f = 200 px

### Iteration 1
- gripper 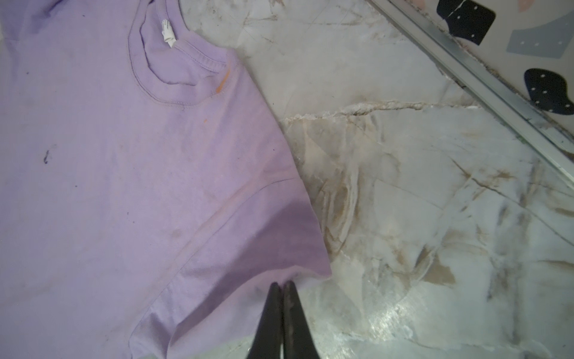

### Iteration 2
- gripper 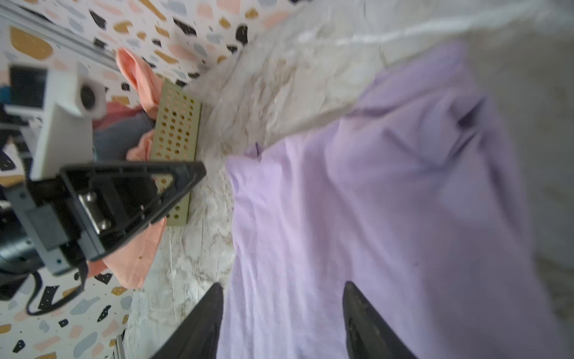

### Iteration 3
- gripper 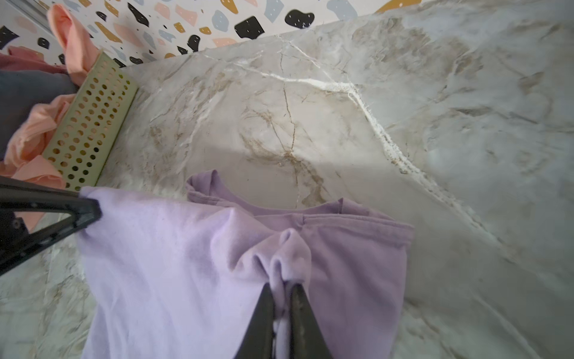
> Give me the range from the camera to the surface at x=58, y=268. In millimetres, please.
~326 mm.
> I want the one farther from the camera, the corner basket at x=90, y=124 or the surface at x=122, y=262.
The corner basket at x=90, y=124.
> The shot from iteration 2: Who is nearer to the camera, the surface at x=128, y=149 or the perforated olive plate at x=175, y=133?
The surface at x=128, y=149.
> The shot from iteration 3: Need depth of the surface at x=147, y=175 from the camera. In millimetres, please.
~323 mm.
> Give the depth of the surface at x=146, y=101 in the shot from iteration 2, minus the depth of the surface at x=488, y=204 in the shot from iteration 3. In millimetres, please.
237 mm.
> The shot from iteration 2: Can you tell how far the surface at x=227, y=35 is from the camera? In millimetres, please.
~388 mm.
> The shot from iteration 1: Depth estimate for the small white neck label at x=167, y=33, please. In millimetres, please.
~244 mm.
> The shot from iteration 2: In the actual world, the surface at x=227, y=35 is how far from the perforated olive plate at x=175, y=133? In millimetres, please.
~205 mm.
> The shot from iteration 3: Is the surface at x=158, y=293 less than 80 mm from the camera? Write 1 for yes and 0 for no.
0
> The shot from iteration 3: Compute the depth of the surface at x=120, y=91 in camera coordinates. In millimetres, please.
~428 mm.
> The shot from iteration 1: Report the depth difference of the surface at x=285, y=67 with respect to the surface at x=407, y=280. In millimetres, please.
~51 mm.
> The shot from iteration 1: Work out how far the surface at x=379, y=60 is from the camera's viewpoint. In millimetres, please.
~184 mm.
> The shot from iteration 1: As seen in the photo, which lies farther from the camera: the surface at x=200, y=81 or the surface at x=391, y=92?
The surface at x=200, y=81.
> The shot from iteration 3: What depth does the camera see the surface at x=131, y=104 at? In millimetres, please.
~452 mm.
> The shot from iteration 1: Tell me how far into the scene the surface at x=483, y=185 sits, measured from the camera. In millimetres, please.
~152 mm.
